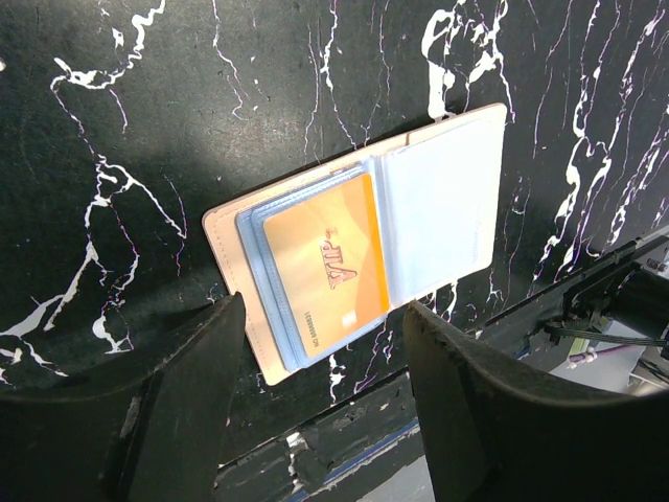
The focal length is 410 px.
the orange-yellow credit card distance to camera	18.5 centimetres.
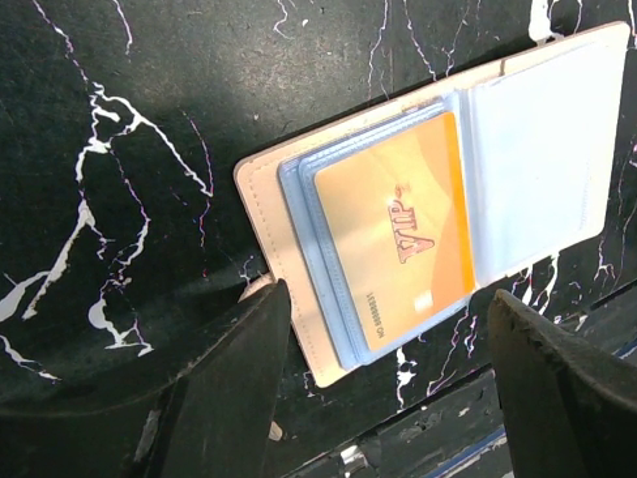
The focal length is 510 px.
the orange-yellow credit card distance to camera	17.7 centimetres.
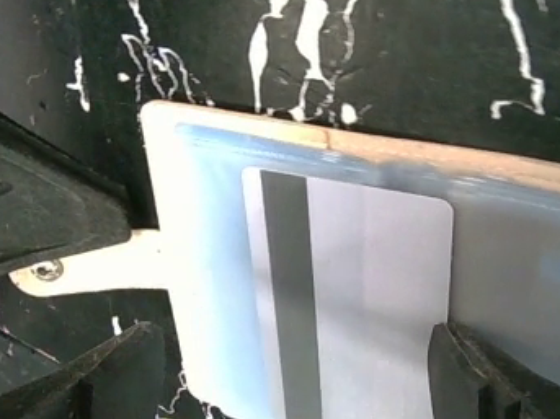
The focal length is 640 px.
the thin credit card located at x=350, y=256 distance to camera	15.9 centimetres.
